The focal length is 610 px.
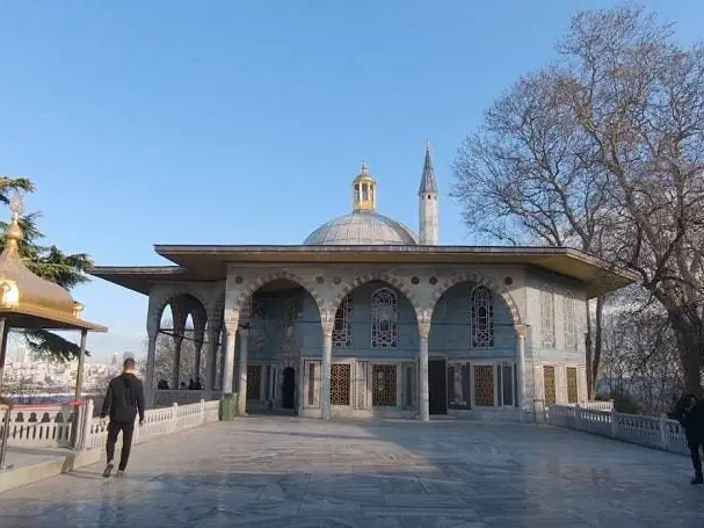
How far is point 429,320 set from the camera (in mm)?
18014

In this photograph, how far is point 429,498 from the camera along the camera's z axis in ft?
19.0

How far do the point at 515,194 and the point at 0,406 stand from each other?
62.5ft

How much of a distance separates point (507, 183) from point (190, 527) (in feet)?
64.6

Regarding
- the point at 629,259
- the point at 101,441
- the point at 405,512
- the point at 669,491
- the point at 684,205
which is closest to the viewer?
the point at 405,512

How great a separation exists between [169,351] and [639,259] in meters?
43.3

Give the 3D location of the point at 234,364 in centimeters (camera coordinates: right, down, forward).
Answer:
(-422, 364, 2184)

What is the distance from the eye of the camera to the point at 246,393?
832 inches

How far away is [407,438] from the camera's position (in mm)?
12085

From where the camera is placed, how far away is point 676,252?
14.3 meters

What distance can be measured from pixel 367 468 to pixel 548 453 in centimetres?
367

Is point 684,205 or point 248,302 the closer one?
point 684,205

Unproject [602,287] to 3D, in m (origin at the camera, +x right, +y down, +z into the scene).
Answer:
(7.63, 0.71, 18.61)

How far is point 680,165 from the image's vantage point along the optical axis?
1381 centimetres

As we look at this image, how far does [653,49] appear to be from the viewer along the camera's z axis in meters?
15.9

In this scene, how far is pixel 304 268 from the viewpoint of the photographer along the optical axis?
18593 mm

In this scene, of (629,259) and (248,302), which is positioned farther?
(248,302)

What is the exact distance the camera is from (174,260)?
18.4 meters

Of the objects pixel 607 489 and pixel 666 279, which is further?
pixel 666 279

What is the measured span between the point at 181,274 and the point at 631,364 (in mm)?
14731

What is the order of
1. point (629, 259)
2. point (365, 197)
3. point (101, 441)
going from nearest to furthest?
point (101, 441), point (629, 259), point (365, 197)

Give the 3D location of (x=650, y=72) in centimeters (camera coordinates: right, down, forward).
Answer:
(774, -497, 1588)

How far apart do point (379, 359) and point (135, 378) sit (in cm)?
1295
